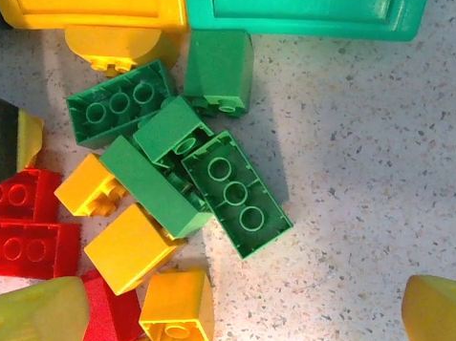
### jaws left of the yellow lego located at [176, 318]? True or false?
False.

### Which vertical image direction should the gripper follow to keep its distance from the yellow lego located at [176, 318]?
Up.

### i'm wondering: would 3 centimetres forward leave the fingertips short of the yellow lego located at [176, 318]? True or false?
True.

